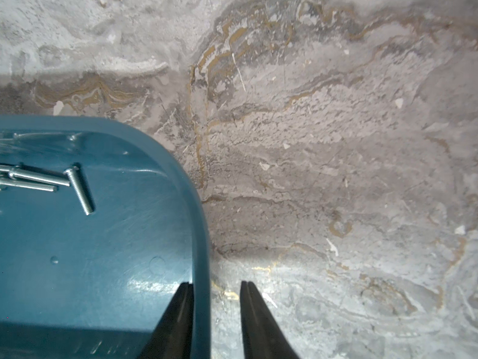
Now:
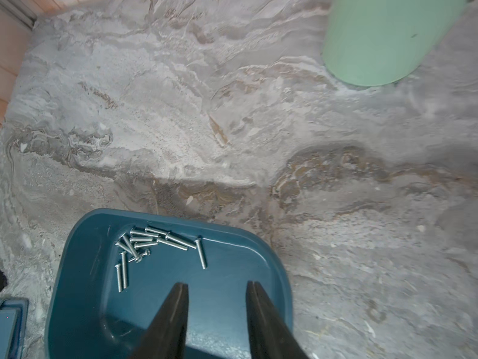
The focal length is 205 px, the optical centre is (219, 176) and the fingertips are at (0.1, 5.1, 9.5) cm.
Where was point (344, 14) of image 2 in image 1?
out of view
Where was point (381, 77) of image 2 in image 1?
out of view
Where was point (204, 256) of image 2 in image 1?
[87, 195]
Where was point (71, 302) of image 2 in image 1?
out of view
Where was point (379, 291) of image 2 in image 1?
[344, 197]
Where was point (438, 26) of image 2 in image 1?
out of view
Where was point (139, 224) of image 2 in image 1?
out of view
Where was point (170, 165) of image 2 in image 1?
[11, 50]
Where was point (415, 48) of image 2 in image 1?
out of view
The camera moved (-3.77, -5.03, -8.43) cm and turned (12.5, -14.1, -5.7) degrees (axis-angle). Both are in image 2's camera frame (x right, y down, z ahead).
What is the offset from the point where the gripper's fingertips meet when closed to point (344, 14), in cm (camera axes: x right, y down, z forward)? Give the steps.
Match in image 1: out of view, so can't triangulate
Estimated depth ≈ 18.7 cm
Right of the camera ≈ 11.5 cm
Down from the camera ≈ -13.9 cm
From the fingertips = (right, down, depth) − fingertips = (11.5, -13.9, 18.7) − (0.1, 5.1, 9.5) = (11.4, -19.0, 9.2) cm
Between the fingers? no
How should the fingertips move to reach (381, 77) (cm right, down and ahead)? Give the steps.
Match in image 1: out of view, so can't triangulate
Estimated depth ≈ 21.2 cm
Right of the camera ≈ 16.9 cm
Down from the camera ≈ -9.6 cm
From the fingertips = (right, down, depth) − fingertips = (16.9, -9.6, 21.2) − (0.1, 5.1, 9.5) = (16.8, -14.7, 11.7) cm
Between the fingers? no
